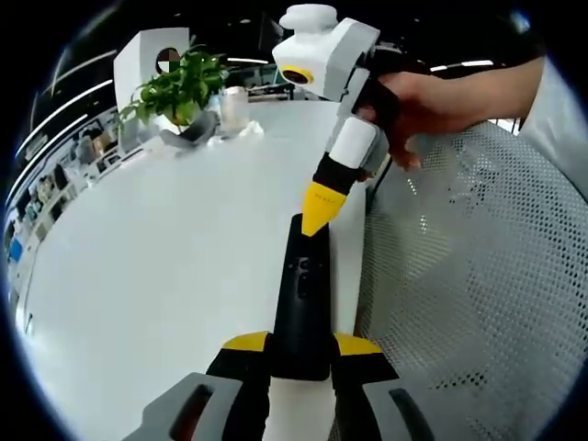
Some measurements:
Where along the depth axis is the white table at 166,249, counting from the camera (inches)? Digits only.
7.1

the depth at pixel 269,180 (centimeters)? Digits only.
26.9

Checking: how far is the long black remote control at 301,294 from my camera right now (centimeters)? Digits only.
12.9

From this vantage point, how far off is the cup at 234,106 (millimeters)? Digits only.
407

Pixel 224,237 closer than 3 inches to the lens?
No.

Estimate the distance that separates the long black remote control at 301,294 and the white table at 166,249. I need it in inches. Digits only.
6.5

